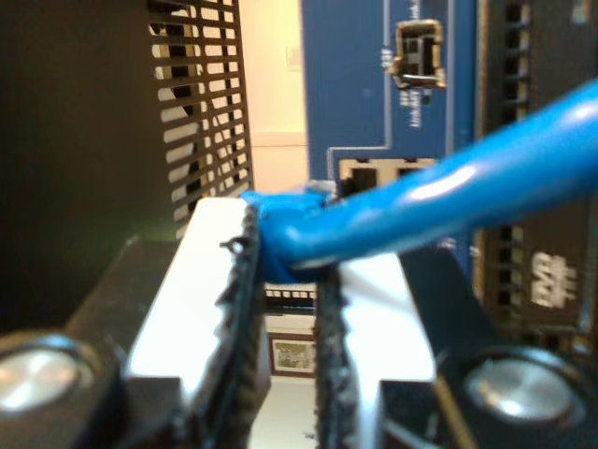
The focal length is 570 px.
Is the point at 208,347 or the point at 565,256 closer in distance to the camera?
the point at 208,347

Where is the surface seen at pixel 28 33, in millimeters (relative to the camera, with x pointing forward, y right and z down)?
(258, -125, -85)

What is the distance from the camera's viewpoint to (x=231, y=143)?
1.664 ft

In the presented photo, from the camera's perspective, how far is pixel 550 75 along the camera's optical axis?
123 mm

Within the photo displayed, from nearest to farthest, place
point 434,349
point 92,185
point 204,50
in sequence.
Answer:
point 434,349, point 92,185, point 204,50

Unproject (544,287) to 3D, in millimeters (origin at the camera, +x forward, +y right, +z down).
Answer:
(138, 57, 16)

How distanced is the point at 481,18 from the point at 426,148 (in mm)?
33

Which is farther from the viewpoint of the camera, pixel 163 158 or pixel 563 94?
pixel 163 158

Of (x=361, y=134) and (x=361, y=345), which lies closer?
(x=361, y=345)

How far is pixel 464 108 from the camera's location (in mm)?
139

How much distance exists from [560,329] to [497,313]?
0.048 ft

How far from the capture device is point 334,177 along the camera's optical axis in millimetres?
152

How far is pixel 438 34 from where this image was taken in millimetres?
136

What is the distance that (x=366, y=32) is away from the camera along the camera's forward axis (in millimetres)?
139

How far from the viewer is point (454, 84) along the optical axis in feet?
0.453

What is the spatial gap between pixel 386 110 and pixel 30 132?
18.8cm

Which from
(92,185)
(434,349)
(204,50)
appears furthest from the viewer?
(204,50)

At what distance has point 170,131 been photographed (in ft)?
1.290

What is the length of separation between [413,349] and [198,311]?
28 mm

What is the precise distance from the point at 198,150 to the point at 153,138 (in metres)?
0.072

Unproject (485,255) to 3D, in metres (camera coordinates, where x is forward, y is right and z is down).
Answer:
(0.139, 0.044, 0.008)

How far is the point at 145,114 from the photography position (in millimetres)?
358

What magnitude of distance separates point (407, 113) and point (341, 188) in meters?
0.026
